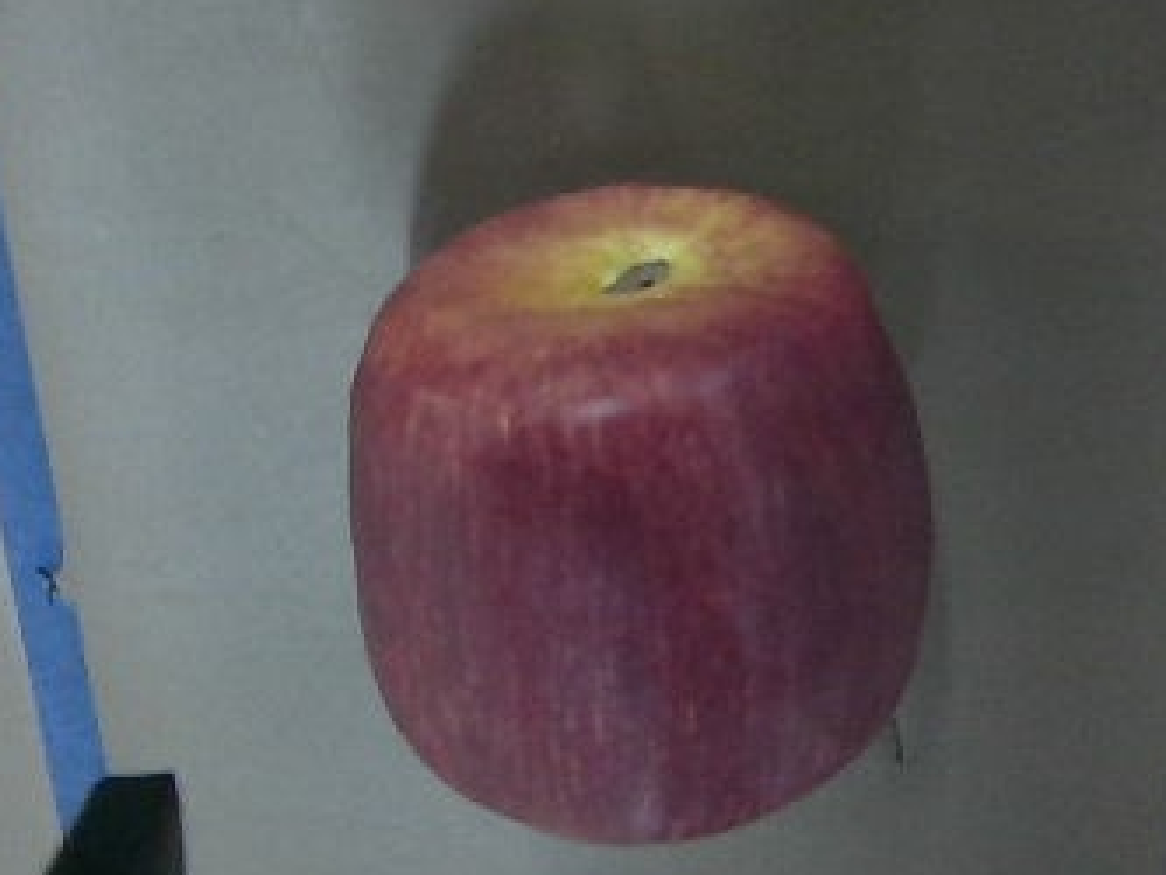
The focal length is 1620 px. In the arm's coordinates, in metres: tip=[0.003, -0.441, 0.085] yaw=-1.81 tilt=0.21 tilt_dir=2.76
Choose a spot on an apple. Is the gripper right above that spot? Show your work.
Apple: at (646, 477)
Spot straight below the gripper: (658, 657)
Gap right in the picture ≈ -0.002 m
Gap up in the picture ≈ 0.020 m
Picture right, in the arm's axes = (cos(yaw), sin(yaw)) = (cos(-1.81), sin(-1.81)) = (-0.237, -0.972)
Picture up, in the arm's axes = (-sin(yaw), cos(yaw)) = (0.972, -0.237)
Move = gap right × picture right + gap up × picture up = -0.002 × (-0.237, -0.972) + 0.020 × (0.972, -0.237) = (0.020, -0.003) m
New position = tip + move = (0.003, -0.441) + (0.020, -0.003) = (0.023, -0.444) m
Length of the move = √(0.020² + (-0.003)²) = 0.02022 m
Lined up (within 0.02 m)? 0.02022 ≥ 0.02, so no
